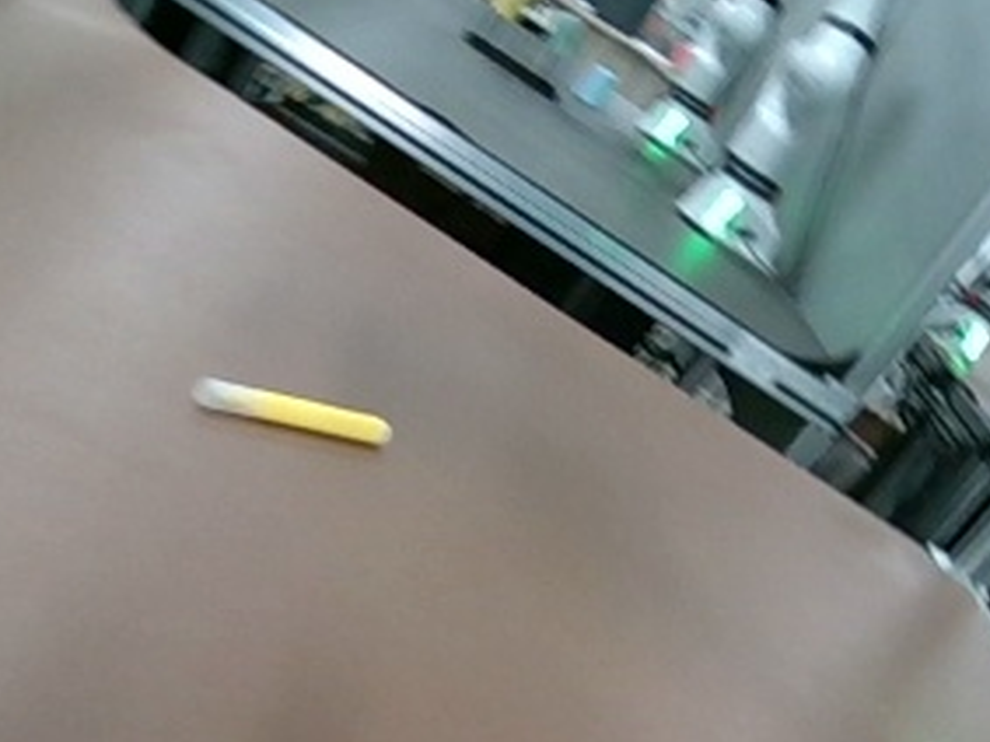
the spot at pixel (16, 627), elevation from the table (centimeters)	0
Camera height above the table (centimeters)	29
